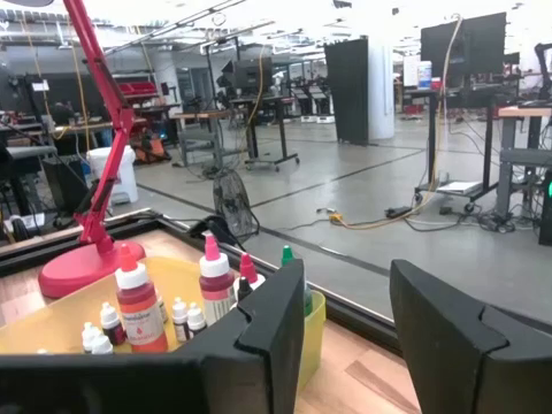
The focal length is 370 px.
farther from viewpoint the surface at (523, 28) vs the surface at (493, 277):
The surface at (523, 28)
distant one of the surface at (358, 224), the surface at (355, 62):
The surface at (355, 62)
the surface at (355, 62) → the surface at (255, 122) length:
1.61 m
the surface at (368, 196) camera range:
3.59 m
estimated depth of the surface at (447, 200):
3.24 m
